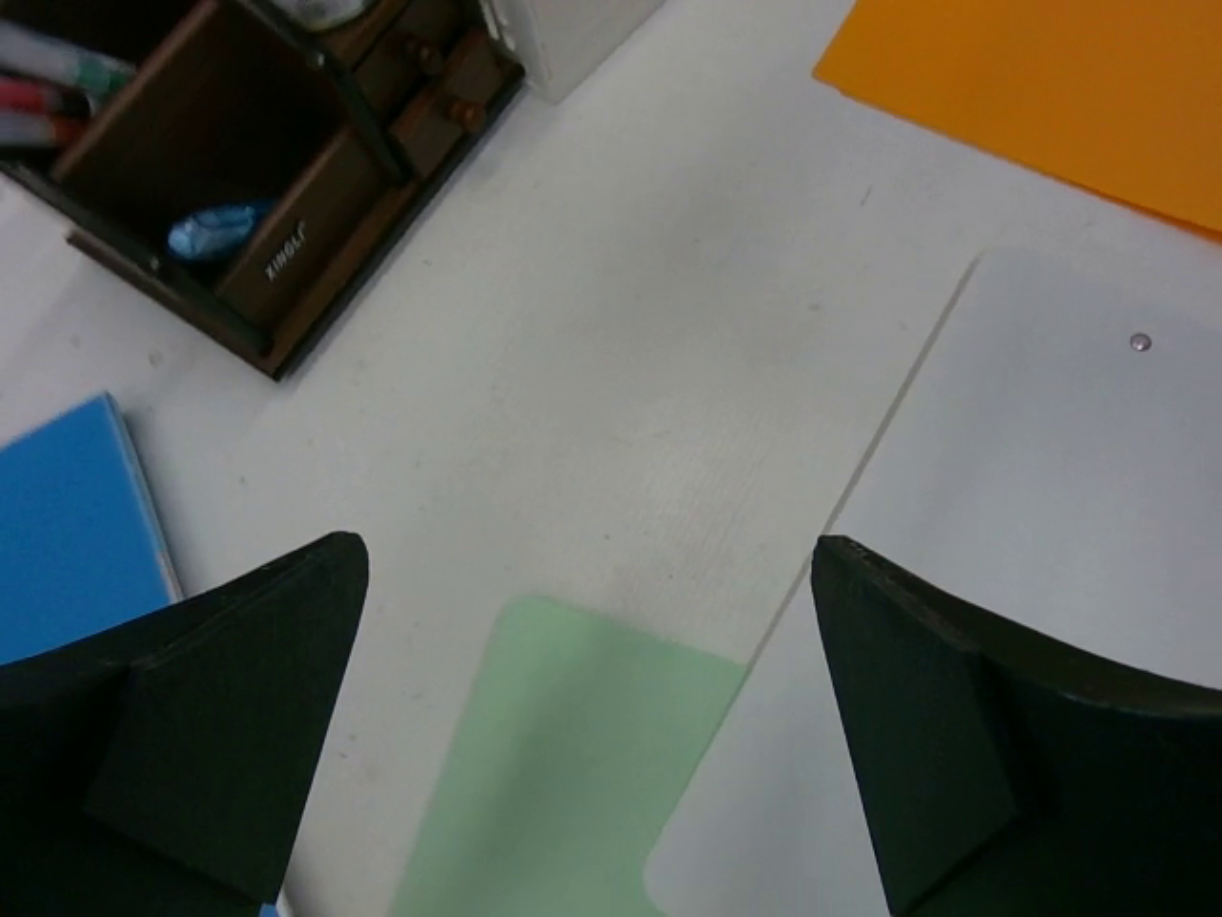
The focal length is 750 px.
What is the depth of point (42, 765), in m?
0.07
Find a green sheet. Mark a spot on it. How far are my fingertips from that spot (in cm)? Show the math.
Where the fingertips would meet: pixel (586, 550), depth ≈ 14.9 cm
Green sheet: pixel (592, 717), depth ≈ 29.3 cm
Ahead = object depth - fingertip depth = 29.3 - 14.9 = 14.4 cm
Right of the fingertips ≈ -0.3 cm
Down from the fingertips ≈ 8.2 cm
Total distance = √(ahead² + right² + down²) = √(14.4² + (-0.3)² + 8.2²) = 16.6 cm
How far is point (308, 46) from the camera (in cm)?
28.2
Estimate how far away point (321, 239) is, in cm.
33.0
